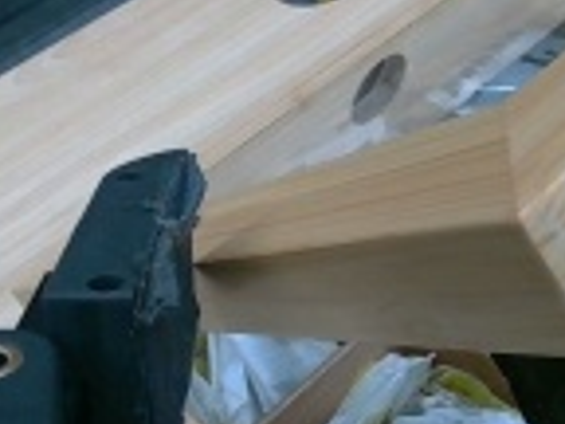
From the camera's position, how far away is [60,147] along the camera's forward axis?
44.2 centimetres

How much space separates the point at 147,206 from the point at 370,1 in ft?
1.368

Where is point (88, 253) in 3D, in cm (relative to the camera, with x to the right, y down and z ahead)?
(-2.0, 0.4, 8.9)

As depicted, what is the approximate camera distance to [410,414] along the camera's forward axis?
0.224 meters

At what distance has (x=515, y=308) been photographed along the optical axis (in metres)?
0.076

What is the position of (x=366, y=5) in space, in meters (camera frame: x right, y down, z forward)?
(0.048, -0.117, 0.490)

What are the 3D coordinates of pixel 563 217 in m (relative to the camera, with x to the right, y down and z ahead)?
(0.023, 0.001, 0.068)

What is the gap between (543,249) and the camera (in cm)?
6.8

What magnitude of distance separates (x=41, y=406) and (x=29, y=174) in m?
0.380

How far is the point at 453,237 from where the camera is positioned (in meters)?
0.074

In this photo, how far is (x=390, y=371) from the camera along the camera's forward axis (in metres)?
0.230

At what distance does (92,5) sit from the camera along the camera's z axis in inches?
74.09

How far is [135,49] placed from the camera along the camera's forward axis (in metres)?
0.497

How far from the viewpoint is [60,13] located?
1.881 metres
